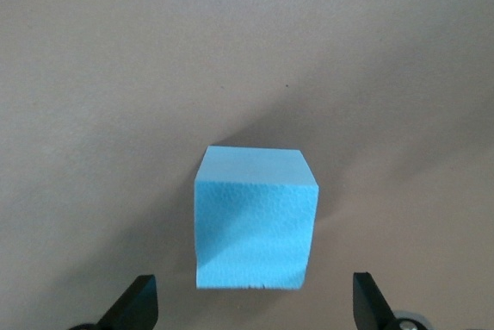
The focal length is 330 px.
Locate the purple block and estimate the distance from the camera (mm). Not in this picture
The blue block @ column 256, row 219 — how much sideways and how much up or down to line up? Right: 1 millimeter; up: 32 millimeters
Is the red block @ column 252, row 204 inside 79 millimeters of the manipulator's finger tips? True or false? Red block not visible
